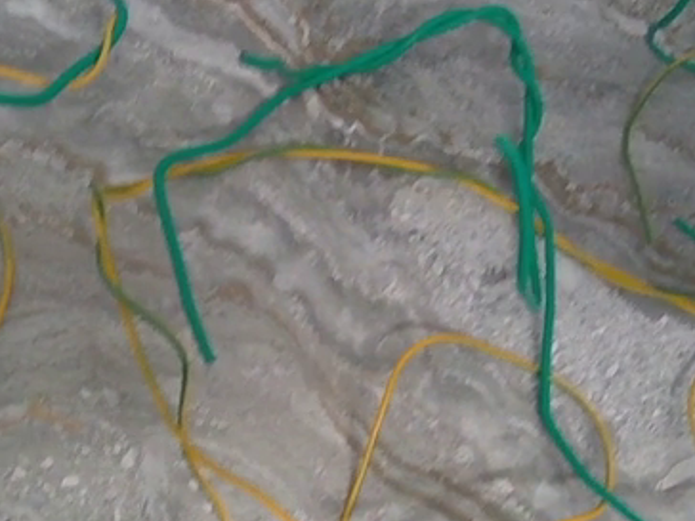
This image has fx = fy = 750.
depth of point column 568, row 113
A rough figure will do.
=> 11 inches
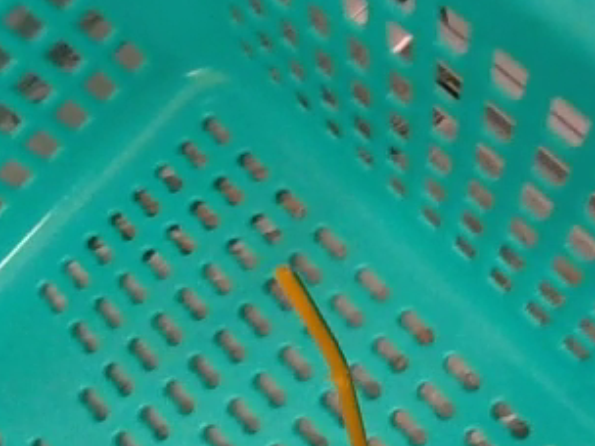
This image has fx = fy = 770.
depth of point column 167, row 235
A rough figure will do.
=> 8 inches
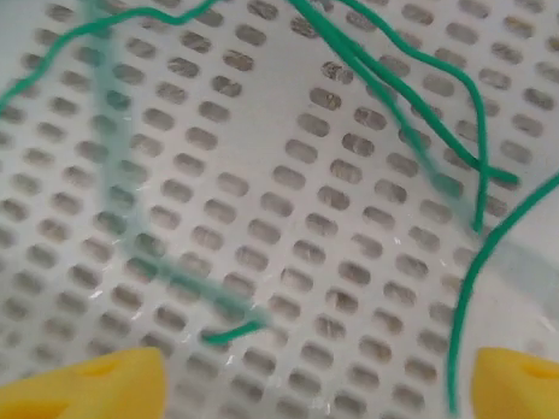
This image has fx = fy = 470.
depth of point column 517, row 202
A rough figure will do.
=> 6 inches
